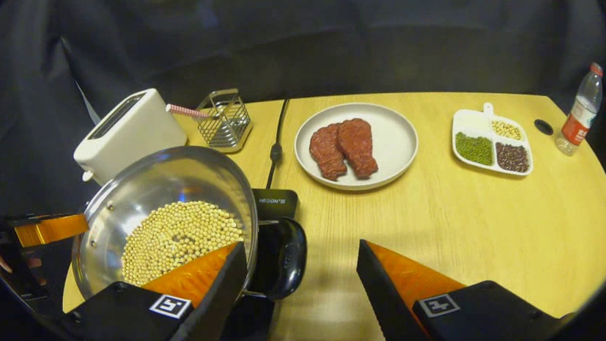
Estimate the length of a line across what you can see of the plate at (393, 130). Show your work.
Real size ≈ 20.7 cm
Edges: (294, 146), (417, 146)
Size in the image = 417 - 294 = 123 px
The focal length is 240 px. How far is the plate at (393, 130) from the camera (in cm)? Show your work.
Distance from the camera = focal length × real size / size in the image = 240 × 20.7 / 123 = 40.4 cm
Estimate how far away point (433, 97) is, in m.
0.475
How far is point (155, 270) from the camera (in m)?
0.202
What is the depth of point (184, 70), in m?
0.538
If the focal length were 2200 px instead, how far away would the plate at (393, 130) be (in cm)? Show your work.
Distance from the camera = focal length × real size / size in the image = 2200 × 20.7 / 123 = 370.2 cm
